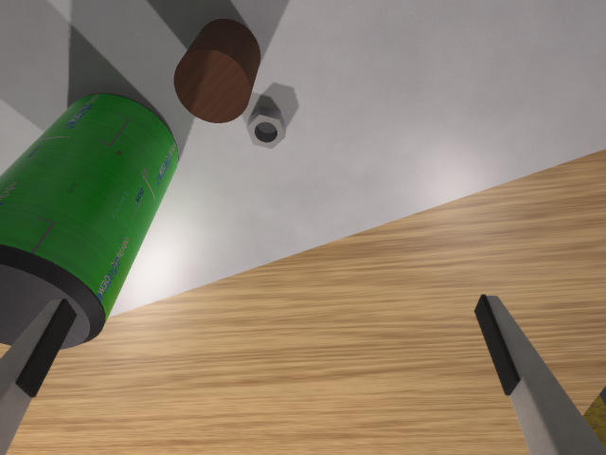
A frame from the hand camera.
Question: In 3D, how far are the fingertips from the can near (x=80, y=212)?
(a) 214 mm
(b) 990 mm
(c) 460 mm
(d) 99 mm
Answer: d

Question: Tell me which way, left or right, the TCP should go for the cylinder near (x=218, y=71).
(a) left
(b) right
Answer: a

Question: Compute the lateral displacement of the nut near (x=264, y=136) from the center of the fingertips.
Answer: left 15 mm

